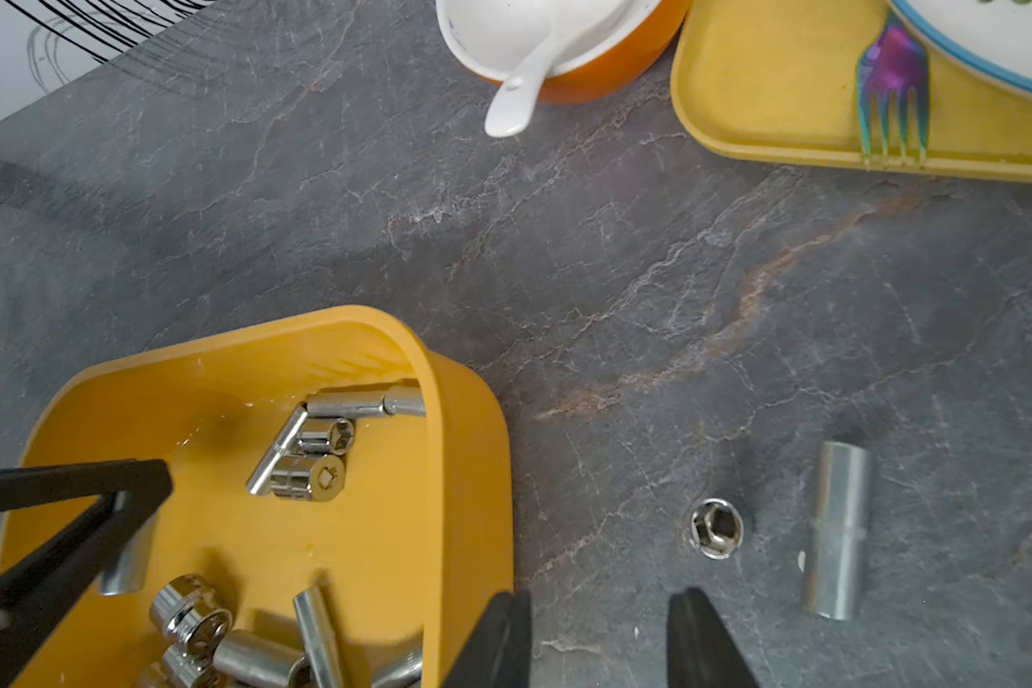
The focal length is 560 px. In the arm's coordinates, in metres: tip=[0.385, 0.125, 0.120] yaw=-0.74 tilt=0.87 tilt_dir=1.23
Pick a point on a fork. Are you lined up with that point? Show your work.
Fork: at (896, 70)
Spot straight below the gripper: (730, 559)
Error right in the picture ≈ 0.072 m
Error up in the picture ≈ 0.160 m
Picture right, in the arm's axes = (cos(yaw), sin(yaw)) = (cos(-0.74), sin(-0.74)) = (0.738, -0.674)
Picture up, in the arm's axes = (-sin(yaw), cos(yaw)) = (0.674, 0.738)
Move = error right * picture right + error up * picture up = 0.072 * (0.738, -0.674) + 0.160 * (0.674, 0.738) = (0.161, 0.070) m
Goal = tip + move = (0.385, 0.125) + (0.161, 0.070) = (0.546, 0.195) m
Length of the move = sqrt(0.161^2 + 0.070^2) = 0.176 m
Lined up (within 0.02 m)? 0.176 >= 0.02, so no
